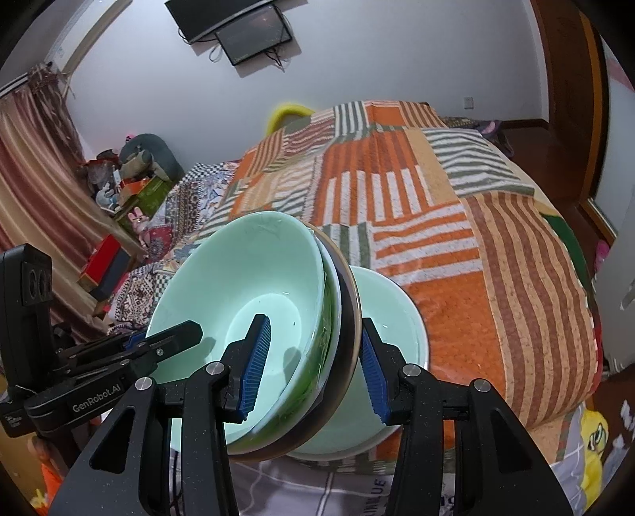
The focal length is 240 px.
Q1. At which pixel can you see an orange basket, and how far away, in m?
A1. no orange basket in view

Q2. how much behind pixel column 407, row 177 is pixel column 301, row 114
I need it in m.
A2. 1.039

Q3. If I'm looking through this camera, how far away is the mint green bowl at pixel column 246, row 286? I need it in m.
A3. 0.175

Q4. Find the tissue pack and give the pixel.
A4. tissue pack not visible

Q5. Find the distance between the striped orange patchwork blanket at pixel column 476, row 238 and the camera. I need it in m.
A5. 0.218

